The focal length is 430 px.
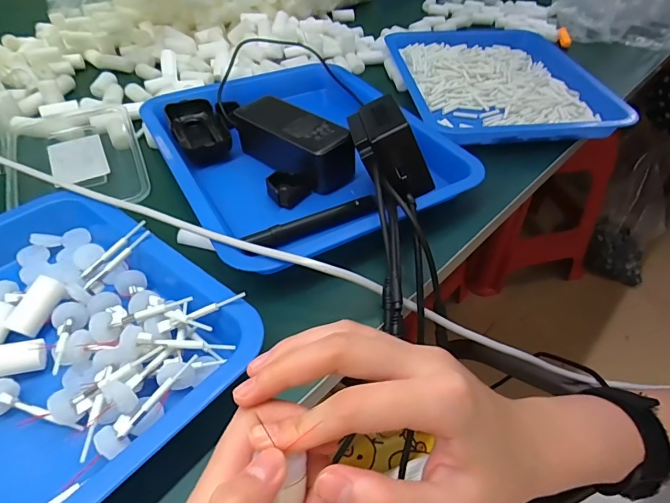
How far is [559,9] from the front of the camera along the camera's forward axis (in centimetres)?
78.5

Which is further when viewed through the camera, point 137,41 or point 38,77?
point 137,41

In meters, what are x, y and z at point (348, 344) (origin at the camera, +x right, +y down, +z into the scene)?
(0.006, 0.040, 0.184)

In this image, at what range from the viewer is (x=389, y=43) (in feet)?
2.134

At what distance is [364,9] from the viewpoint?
0.955 m

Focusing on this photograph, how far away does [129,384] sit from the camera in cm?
26.1

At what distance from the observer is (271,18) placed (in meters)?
0.695

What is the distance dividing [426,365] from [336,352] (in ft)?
0.127

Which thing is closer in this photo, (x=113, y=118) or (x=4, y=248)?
(x=4, y=248)

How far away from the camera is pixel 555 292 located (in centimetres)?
126.5

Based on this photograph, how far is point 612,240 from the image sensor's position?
127.6 centimetres

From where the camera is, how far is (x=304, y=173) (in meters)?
0.429

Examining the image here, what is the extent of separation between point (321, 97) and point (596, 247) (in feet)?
3.601

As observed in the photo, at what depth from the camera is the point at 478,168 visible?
39.9 centimetres

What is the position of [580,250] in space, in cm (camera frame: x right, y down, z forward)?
(72.3, -0.2, 119.4)

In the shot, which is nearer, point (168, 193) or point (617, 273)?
point (168, 193)

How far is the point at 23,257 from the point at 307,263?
0.774ft

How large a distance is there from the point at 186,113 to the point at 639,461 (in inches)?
21.09

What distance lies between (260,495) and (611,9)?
0.931 m

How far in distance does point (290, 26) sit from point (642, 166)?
1.139 metres

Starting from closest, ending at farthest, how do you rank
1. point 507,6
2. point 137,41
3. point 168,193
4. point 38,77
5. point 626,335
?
point 168,193, point 38,77, point 137,41, point 507,6, point 626,335

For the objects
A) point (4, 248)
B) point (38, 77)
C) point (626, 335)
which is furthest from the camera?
point (626, 335)

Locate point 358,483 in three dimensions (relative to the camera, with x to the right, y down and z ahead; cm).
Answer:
(0.9, 8.8, 16.2)
